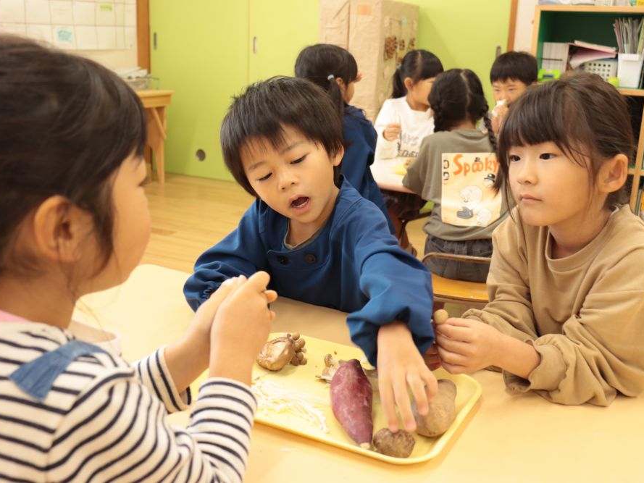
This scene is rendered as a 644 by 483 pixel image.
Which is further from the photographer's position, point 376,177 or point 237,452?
point 376,177

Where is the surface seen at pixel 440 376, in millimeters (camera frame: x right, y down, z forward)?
(182, 207, 1080)

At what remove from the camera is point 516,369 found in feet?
3.42

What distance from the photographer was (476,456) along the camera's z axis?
0.90 metres

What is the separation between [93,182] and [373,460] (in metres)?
0.50

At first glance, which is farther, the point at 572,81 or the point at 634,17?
the point at 634,17

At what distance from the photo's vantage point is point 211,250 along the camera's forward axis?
144 centimetres

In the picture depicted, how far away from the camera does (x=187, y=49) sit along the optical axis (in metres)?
5.69

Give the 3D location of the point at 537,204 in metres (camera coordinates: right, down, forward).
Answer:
(0.36, -0.06, 1.17)

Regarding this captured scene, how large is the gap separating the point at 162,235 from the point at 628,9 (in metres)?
2.87

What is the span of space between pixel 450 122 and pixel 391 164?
451mm

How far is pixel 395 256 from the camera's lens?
1.12 m

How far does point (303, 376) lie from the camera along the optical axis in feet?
3.60

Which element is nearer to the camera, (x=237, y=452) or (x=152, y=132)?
(x=237, y=452)

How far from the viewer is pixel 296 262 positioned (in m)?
1.43

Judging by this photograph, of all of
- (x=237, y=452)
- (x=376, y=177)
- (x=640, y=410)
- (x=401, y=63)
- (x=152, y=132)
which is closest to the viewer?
(x=237, y=452)

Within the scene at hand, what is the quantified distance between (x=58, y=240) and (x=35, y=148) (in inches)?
3.3

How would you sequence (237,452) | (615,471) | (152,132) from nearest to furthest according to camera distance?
(237,452) → (615,471) → (152,132)

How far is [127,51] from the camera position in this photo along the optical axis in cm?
563

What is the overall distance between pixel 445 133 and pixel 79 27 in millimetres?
3519

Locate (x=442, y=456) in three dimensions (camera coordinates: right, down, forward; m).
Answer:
(0.15, 0.27, 0.90)

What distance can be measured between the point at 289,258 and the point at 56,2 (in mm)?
4299

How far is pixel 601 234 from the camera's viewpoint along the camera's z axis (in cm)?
117
